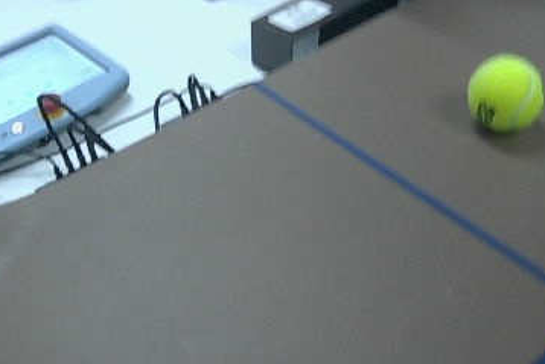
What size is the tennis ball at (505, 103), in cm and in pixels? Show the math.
Real size ≈ 7.4 cm
Edge pixels: (505, 54), (505, 131)
Size in the image = 131 - 54 = 77 px
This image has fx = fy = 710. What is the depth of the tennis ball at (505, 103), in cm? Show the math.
Depth = focal length × real size / size in the image = 710 × 7.4 / 77 = 68.2 cm
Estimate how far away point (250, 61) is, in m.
0.989
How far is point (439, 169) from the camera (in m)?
0.637
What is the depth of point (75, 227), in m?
0.614
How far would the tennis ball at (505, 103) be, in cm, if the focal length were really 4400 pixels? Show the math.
Depth = focal length × real size / size in the image = 4400 × 7.4 / 77 = 422.9 cm
